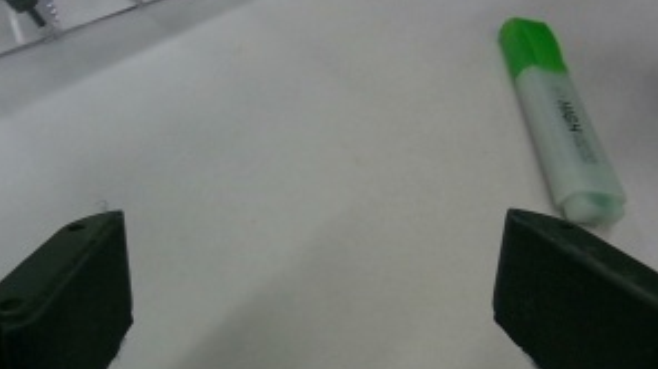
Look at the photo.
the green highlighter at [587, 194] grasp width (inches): 1.0
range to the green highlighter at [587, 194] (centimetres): 18.3
